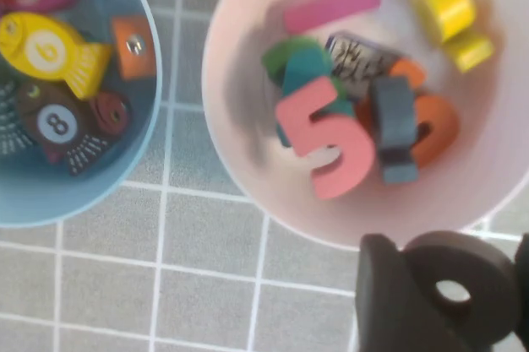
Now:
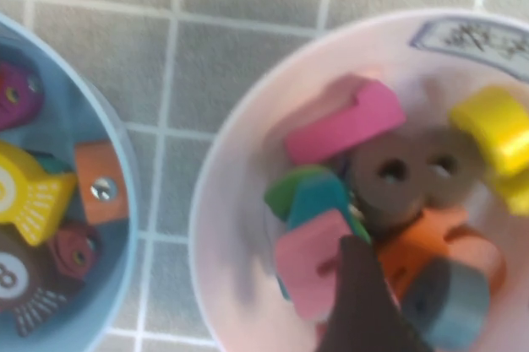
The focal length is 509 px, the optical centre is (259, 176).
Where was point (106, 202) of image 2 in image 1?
[138, 56]
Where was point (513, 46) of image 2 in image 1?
out of view
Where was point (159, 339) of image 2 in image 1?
[180, 192]
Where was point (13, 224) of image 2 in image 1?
[64, 80]
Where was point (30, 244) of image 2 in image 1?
[78, 97]
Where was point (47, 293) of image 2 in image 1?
[93, 139]
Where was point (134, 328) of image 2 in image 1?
[160, 183]
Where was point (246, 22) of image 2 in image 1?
out of view
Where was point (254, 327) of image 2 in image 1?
[255, 165]
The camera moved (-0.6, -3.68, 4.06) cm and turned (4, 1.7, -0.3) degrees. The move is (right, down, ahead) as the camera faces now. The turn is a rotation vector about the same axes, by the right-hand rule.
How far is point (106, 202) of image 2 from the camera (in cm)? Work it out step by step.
Same point in image 1: (138, 56)
Lens distortion: small
With the camera's turn undone = (138, 56) rotated by (-4, -1.7, 0.3) degrees = (124, 92)
Disparity in y = 92 - 202 = -110 px
Pixels from centre = 92 - 176 = -84 px
Depth = (focal length * move down - pixels from centre * move ahead) / disparity = (509 * (-3.68) - (-84) * 4.06) / (-110) = (-1873.12 - (-341.04)) / (-110) = -1532.08 / (-110) = 13.9 cm
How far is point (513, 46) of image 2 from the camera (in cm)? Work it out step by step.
Same point in image 1: out of view, so can't triangulate
Depth ≈ 13.1 cm
